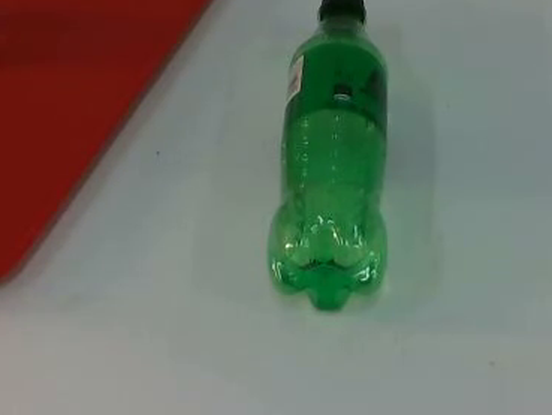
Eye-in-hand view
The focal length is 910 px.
The additional distance from the camera to the tray at pixel (32,99), beyond the spot at (259,246), is 9.4 cm.
The additional distance from the camera to the spot at (147,120), beyond the spot at (537,331), is 13.3 cm.
The estimated distance from the tray at pixel (32,99) to the spot at (20,229) is 11.4 cm.
Of the pair the spot at (255,370) and the spot at (20,229), the one farther out is the spot at (20,229).
Straight-line distance, the spot at (147,120) to the spot at (537,331): 28.1 cm.
The spot at (259,246) lies at a distance from the spot at (148,173) of about 9.2 cm.
The distance between the lens and the spot at (148,173) is 56.1 cm.
